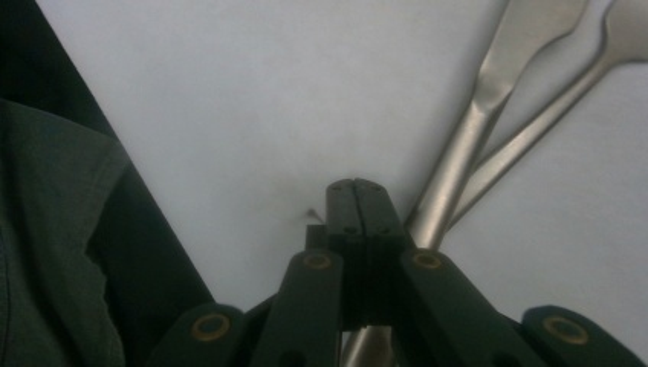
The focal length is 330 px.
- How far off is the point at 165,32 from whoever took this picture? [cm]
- 11.8cm
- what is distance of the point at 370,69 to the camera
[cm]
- 11.0cm
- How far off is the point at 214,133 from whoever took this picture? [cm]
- 11.7cm
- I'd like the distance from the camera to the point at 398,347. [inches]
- 2.8in
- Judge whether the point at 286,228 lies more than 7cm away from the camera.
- yes
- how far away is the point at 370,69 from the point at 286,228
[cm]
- 6.1cm
